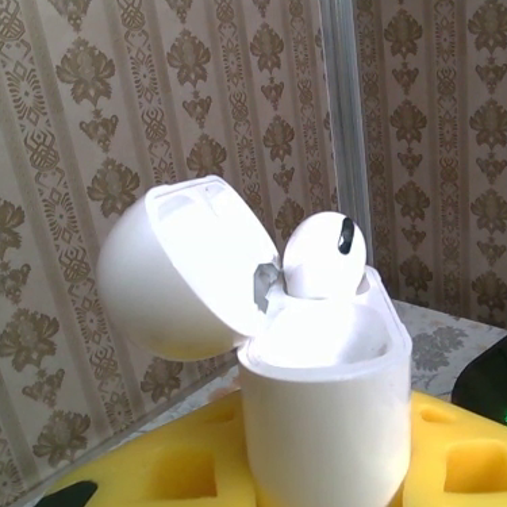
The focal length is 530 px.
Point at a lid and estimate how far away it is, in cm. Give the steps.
Location: (185, 253)
Edge pixels: (136, 203), (237, 343)
Span in pixels = sqrt((237 - 136)^2 + (343 - 203)^2) = 173 px
Actual span: about 2.0 cm
Distance from the camera = focal length * actual span / span in pixels = 530 * 2.0 / 173 = 6.1 cm
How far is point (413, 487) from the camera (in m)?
0.065
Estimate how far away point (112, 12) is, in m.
0.604
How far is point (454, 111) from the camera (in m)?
0.795
